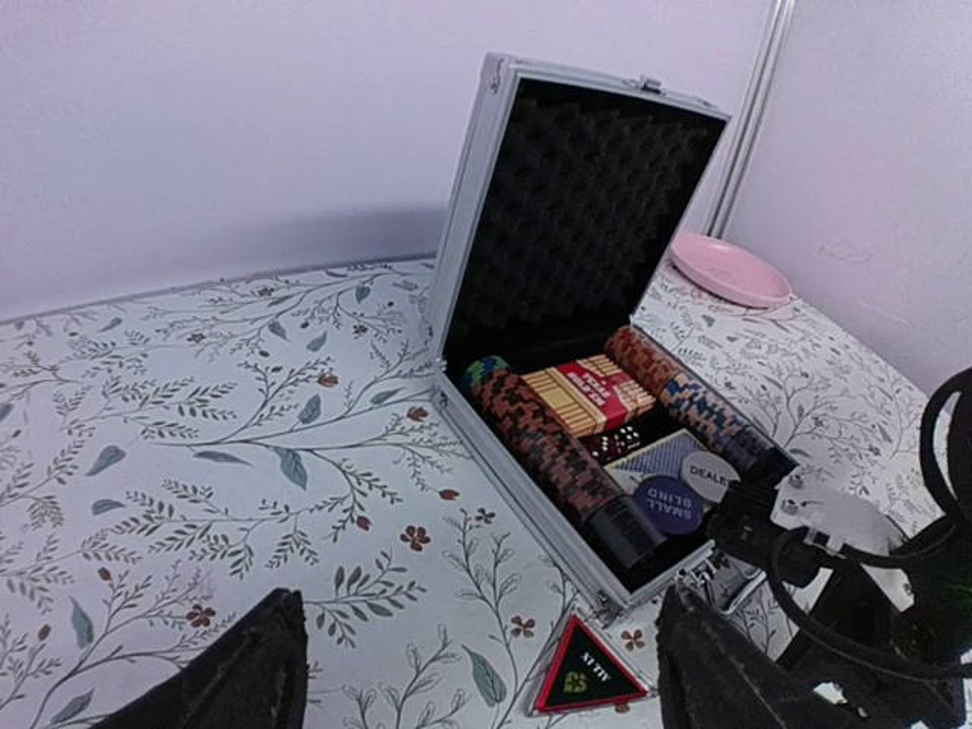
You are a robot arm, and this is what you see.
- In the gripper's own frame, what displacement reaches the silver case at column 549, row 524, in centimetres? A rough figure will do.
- Go 4cm right, 12cm down and 15cm forward.
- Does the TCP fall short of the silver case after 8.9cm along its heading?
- yes
